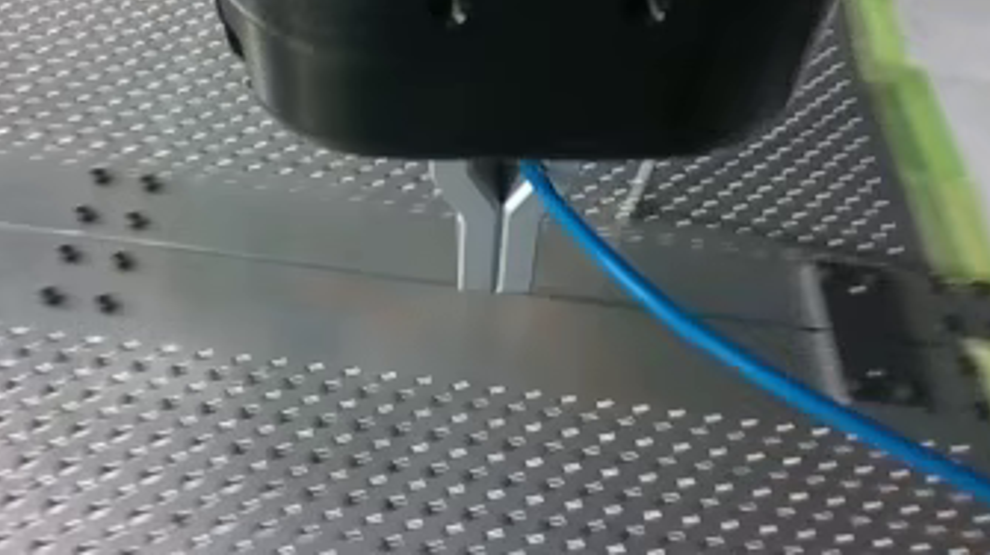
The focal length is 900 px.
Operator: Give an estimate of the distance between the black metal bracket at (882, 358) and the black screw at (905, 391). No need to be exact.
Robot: 22 mm
